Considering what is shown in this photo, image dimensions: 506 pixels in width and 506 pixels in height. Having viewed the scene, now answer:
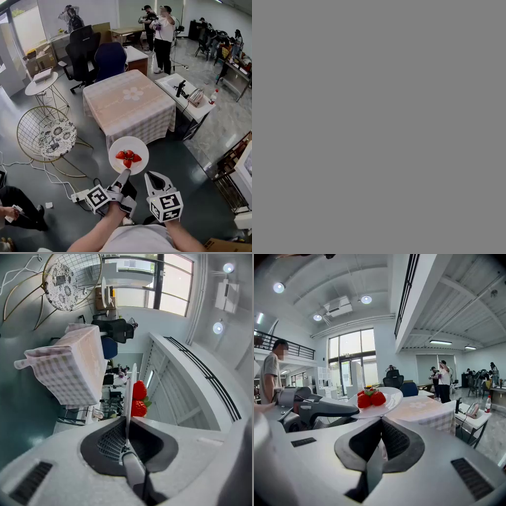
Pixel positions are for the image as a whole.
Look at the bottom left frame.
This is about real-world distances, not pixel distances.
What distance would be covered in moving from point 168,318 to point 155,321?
2.531 feet

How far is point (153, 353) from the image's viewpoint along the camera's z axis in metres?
4.057

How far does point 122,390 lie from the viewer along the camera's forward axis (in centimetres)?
631.1

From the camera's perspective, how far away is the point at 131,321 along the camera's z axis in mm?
2691

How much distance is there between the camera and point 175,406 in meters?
2.270

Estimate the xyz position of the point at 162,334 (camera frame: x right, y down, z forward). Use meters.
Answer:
(1.963, -2.487, 3.723)

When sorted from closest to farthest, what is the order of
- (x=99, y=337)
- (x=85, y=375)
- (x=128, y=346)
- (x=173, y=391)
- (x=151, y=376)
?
(x=85, y=375), (x=99, y=337), (x=173, y=391), (x=151, y=376), (x=128, y=346)

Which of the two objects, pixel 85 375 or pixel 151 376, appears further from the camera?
pixel 151 376

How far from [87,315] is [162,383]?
3.520m

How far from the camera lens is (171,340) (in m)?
3.418

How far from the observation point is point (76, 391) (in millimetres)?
577

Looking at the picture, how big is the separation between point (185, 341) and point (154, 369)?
9.200 ft

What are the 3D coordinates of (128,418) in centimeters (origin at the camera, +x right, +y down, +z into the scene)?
(0.3, 4.8, 9.3)

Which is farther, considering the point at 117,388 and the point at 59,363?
the point at 117,388

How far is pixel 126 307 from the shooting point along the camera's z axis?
110.46 inches

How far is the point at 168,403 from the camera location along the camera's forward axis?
264.7 cm

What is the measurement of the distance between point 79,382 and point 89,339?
1.166 ft
